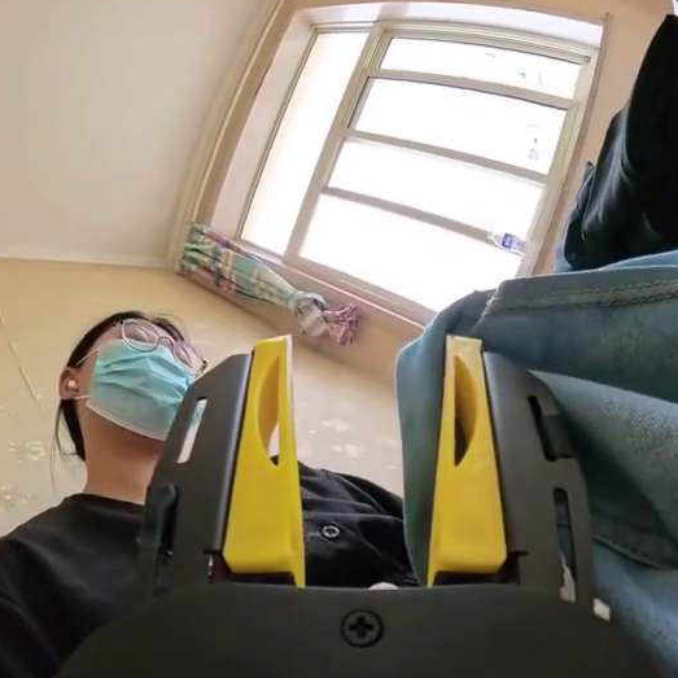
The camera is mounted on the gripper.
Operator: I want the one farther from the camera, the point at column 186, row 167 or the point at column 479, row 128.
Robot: the point at column 186, row 167
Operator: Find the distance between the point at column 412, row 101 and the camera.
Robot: 2.30 m
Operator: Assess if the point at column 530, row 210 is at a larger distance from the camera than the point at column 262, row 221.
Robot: no
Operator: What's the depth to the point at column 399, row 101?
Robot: 2.35 m
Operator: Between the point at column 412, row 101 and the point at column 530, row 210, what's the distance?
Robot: 1.21 m
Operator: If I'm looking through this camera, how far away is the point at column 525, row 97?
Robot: 1.84 m
